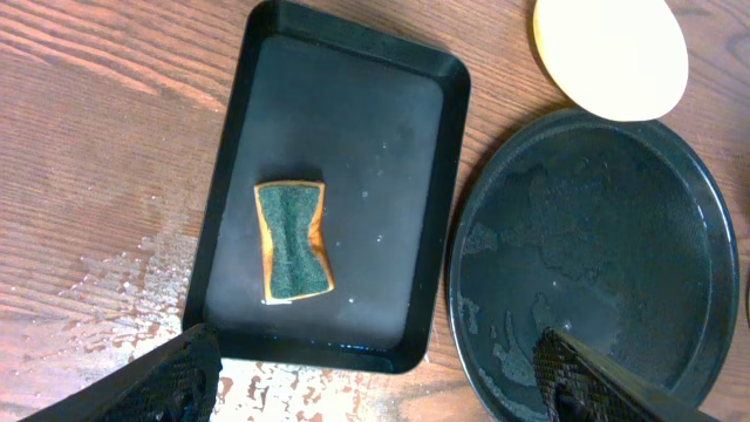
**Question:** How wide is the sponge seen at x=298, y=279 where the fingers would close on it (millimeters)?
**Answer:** 46

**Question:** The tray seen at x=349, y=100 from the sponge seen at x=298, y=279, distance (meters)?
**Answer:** 0.161

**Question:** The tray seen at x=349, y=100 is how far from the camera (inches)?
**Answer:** 13.3

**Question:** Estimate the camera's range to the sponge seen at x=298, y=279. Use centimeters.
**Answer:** 29.9

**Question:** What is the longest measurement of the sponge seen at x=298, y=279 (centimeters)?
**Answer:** 9.3

